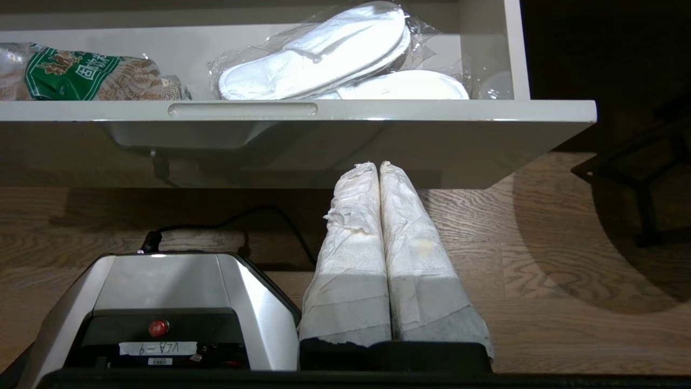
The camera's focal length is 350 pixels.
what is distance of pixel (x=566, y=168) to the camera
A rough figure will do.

Around 84 centimetres.

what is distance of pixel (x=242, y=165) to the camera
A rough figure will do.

Around 38 centimetres.

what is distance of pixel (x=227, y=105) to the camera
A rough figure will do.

Around 28 centimetres.

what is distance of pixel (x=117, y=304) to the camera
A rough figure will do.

Around 58 centimetres.

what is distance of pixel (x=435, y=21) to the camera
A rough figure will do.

Around 51 centimetres.

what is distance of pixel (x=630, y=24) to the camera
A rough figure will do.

Around 92 centimetres.

